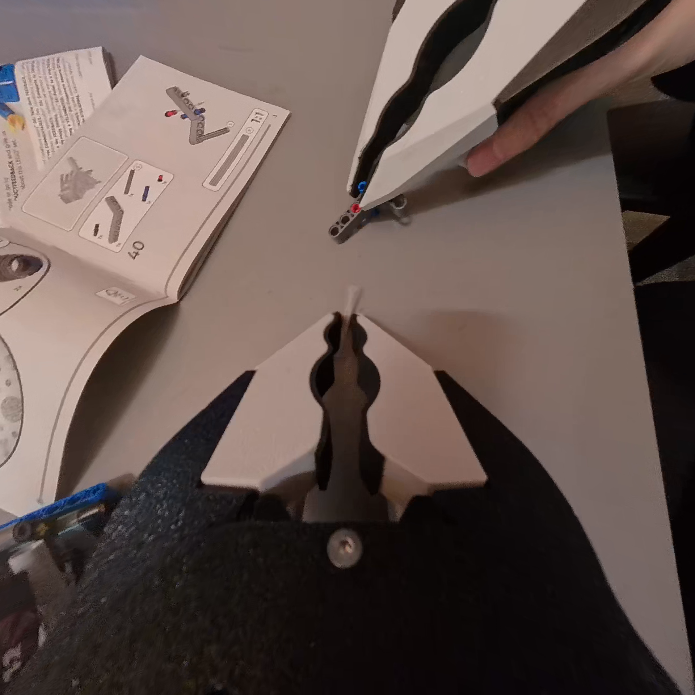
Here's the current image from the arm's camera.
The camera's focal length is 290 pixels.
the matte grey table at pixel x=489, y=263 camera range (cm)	16
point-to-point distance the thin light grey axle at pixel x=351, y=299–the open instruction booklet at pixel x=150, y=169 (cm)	14
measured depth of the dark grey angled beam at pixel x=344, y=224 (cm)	16
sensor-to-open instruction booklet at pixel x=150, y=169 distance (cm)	17
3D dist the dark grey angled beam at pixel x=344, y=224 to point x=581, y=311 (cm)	13
